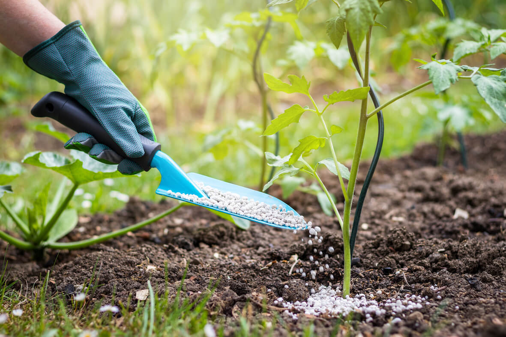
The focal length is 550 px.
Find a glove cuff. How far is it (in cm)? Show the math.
Location: (49, 42)
Edges: (22, 61), (79, 20)
Apparent size = sqrt((79 - 22)**2 + (61 - 20)**2) = 70 px
True size ~ 7.3 cm
Depth = focal length * true size / apparent size = 550 * 7.3 / 70 = 57.4 cm
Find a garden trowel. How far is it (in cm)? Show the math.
Location: (157, 160)
Edges: (37, 103), (304, 227)
Apparent size = sqrt((304 - 37)**2 + (227 - 103)**2) = 294 px
True size ~ 31.9 cm
Depth = focal length * true size / apparent size = 550 * 31.9 / 294 = 59.7 cm
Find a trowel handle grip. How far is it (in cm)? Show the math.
Location: (88, 124)
Edges: (40, 100), (151, 158)
Apparent size = sqrt((151 - 40)**2 + (158 - 100)**2) = 125 px
True size ~ 13.3 cm
Depth = focal length * true size / apparent size = 550 * 13.3 / 125 = 58.5 cm
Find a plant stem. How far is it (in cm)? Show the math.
Location: (111, 234)
Edges: (45, 246), (184, 204)
Apparent size = sqrt((184 - 45)**2 + (246 - 204)**2) = 145 px
True size ~ 17.5 cm
Depth = focal length * true size / apparent size = 550 * 17.5 / 145 = 66.4 cm
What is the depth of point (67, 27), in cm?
58.0
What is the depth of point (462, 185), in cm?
81.5
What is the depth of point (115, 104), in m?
0.587
